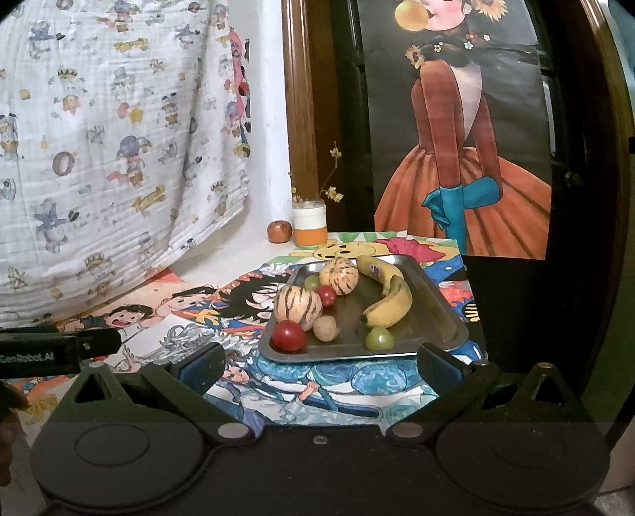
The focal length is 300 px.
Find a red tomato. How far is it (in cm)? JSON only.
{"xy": [289, 335], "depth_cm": 27.7}
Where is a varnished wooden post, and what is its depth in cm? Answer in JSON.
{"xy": [302, 99], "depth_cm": 69.8}
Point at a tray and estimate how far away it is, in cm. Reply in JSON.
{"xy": [445, 318], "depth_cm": 29.8}
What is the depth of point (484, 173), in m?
0.77
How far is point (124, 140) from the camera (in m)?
0.35
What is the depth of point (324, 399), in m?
0.22
